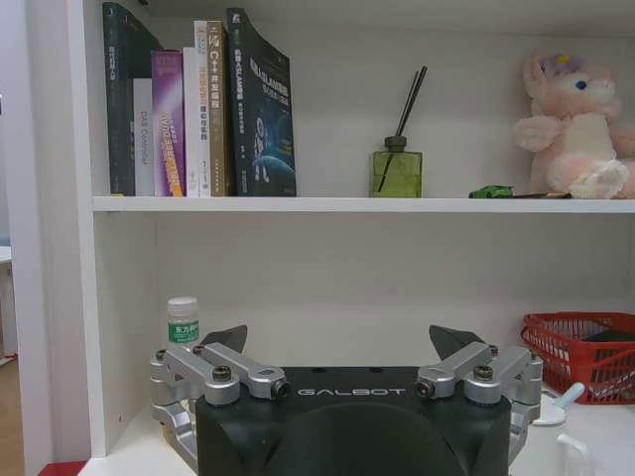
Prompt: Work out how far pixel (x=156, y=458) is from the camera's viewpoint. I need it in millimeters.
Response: Around 515 mm.

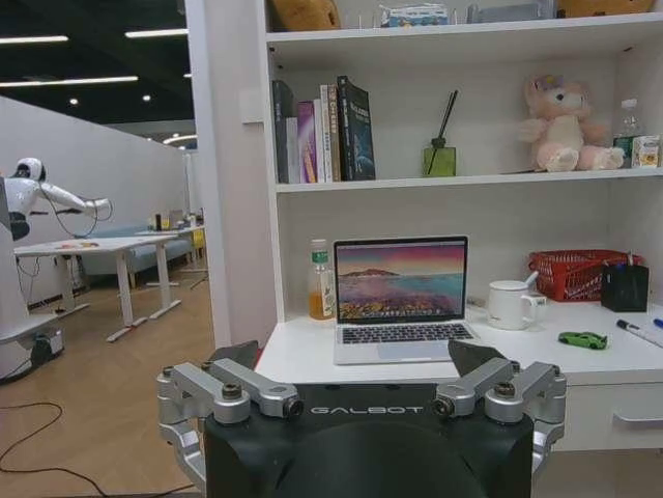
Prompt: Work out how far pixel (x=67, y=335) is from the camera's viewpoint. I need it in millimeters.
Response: Around 3389 mm.

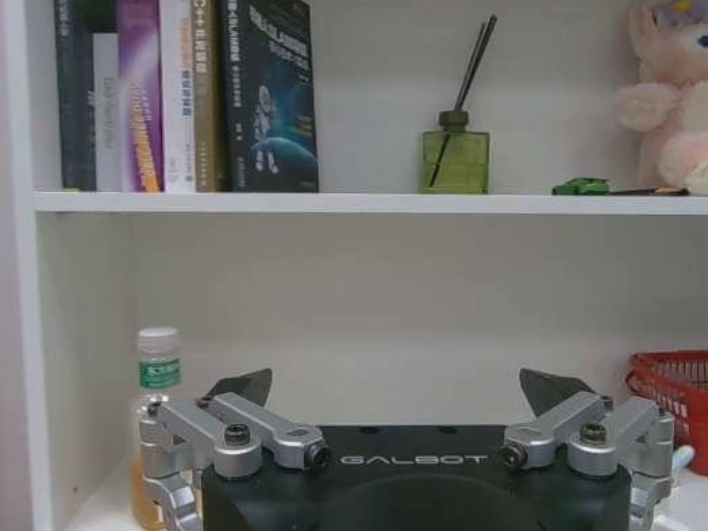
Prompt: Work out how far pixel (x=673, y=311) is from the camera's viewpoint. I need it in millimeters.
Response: Around 793 mm.

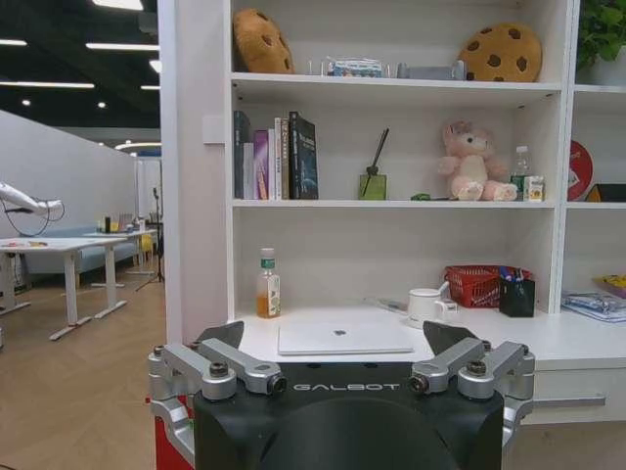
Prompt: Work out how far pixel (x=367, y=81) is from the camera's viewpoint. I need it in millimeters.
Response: Around 1073 mm.

